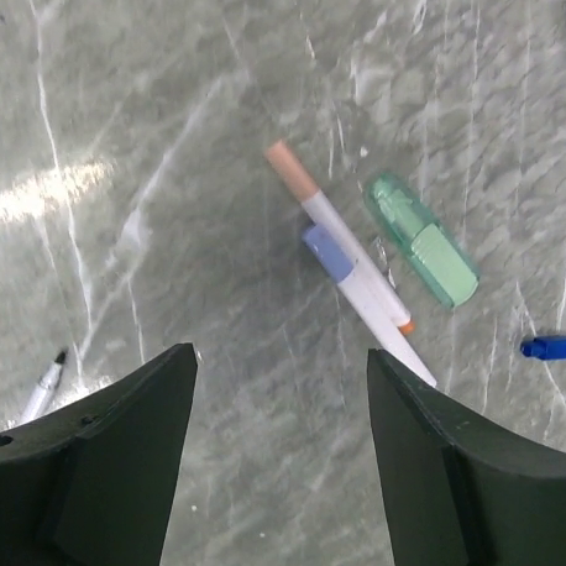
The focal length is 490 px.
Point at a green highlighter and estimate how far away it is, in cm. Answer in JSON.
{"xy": [413, 228], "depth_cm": 25.4}
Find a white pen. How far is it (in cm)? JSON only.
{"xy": [45, 389], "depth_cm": 22.4}
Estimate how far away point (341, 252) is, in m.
0.246
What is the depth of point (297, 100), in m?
0.237
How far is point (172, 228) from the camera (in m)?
0.231
